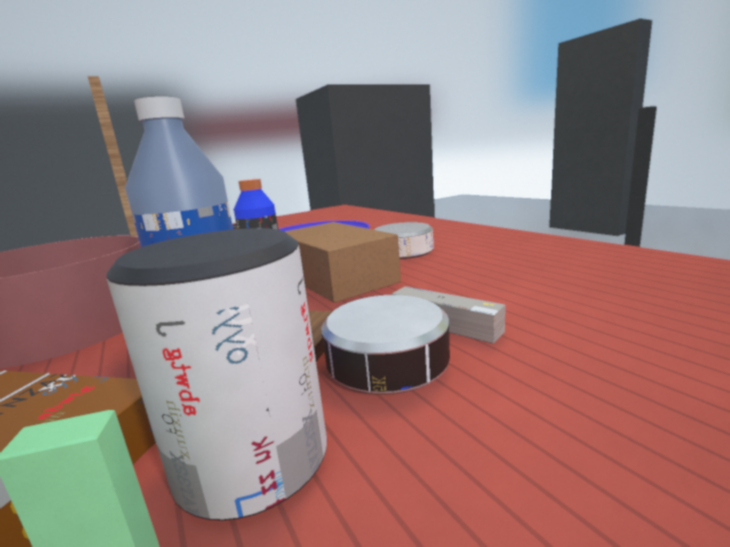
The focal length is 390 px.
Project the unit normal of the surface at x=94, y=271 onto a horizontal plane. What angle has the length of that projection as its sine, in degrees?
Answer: 88°.
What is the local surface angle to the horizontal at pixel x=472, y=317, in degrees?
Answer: 90°.
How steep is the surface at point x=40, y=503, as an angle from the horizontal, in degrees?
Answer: 90°.
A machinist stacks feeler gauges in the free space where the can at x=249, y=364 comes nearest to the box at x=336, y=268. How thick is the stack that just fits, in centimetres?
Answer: 16.9 centimetres.
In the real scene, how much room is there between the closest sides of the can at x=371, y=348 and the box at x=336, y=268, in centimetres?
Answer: 8.7 centimetres.
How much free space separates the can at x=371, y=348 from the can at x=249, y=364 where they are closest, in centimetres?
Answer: 3.0 centimetres.
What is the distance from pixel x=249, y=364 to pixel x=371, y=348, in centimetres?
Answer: 9.4 centimetres.
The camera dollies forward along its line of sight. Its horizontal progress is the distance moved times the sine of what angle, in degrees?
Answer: 73°.
